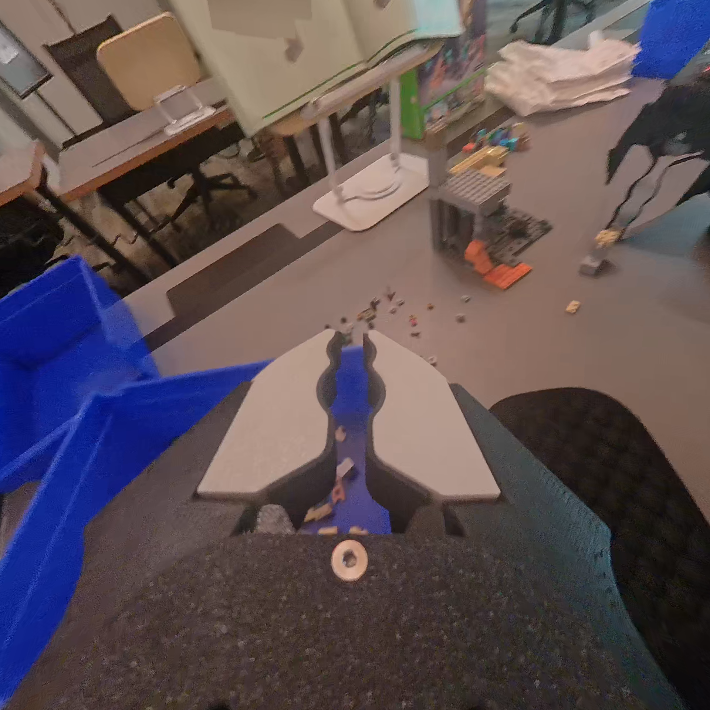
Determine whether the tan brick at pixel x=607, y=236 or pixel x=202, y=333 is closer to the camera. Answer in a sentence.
In this photo, of the tan brick at pixel x=607, y=236 and pixel x=202, y=333, the one closer to the camera is the tan brick at pixel x=607, y=236.
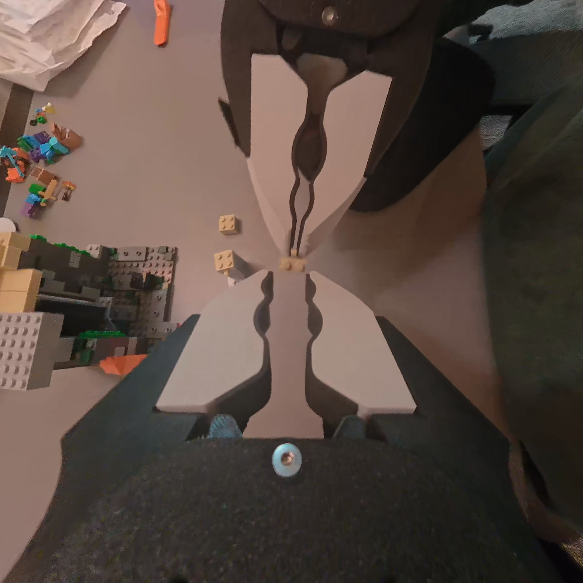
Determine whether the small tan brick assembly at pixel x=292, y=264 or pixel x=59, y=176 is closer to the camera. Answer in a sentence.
In this photo, of the small tan brick assembly at pixel x=292, y=264 and pixel x=59, y=176, the one closer to the camera is the small tan brick assembly at pixel x=292, y=264.
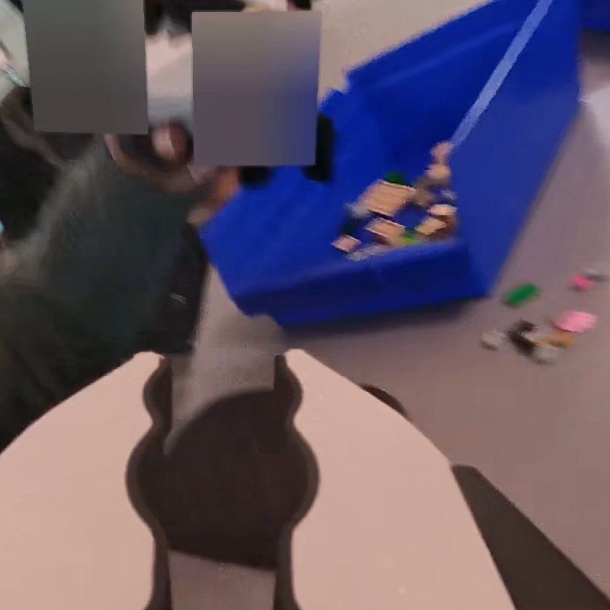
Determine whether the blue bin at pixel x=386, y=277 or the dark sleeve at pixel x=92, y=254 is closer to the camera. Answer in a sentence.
In this photo, of the blue bin at pixel x=386, y=277 and the dark sleeve at pixel x=92, y=254, the one closer to the camera is the dark sleeve.
